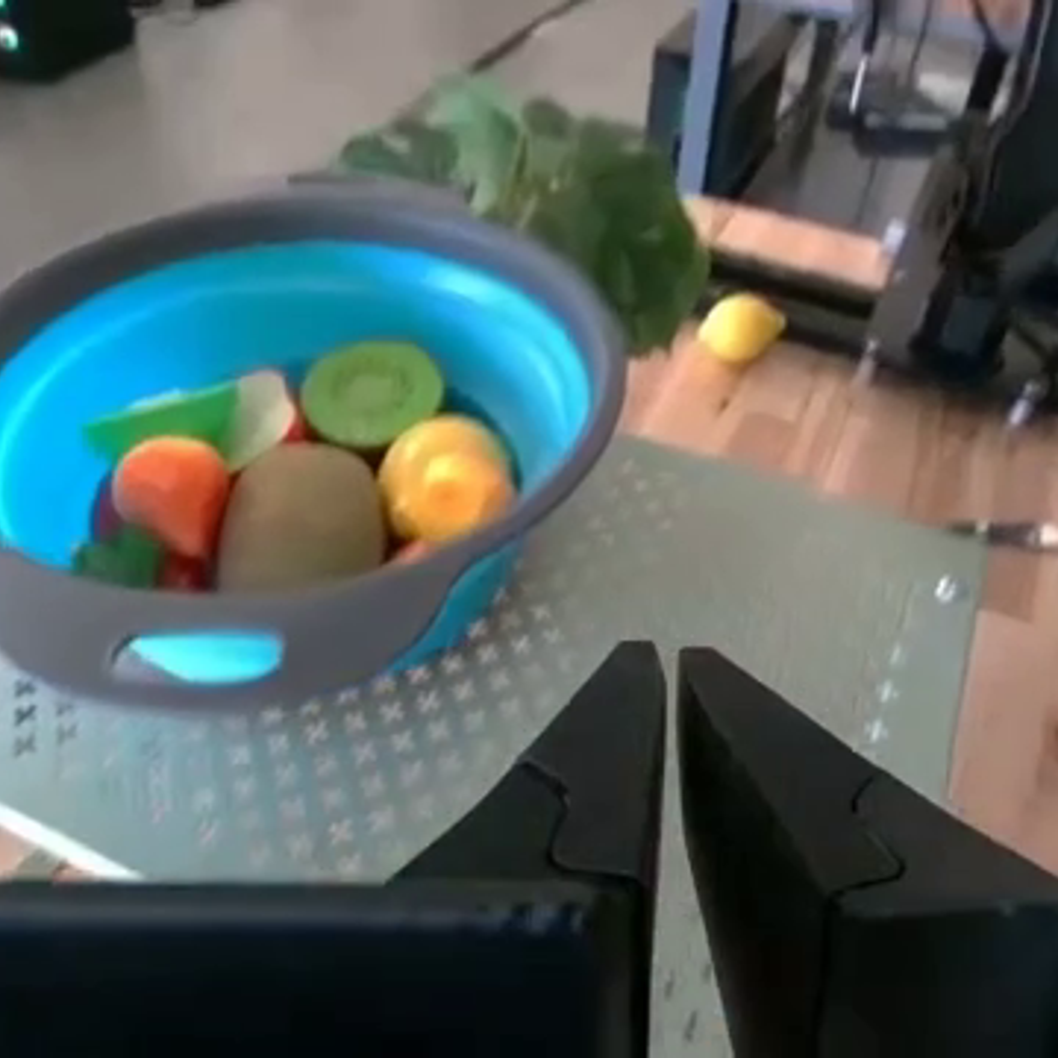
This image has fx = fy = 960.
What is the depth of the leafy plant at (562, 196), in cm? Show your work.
Physical span ≈ 15.5 cm
Edge pixels: (421, 108), (705, 286)
Span in pixels = √((705 − 421)² + (286 − 108)²) = 335 px
Depth = focal length × physical span / span in pixels = 960 × 15.5 / 335 = 44.4 cm
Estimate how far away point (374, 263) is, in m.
0.347
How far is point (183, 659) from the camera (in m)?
0.205
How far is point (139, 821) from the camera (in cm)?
25.8
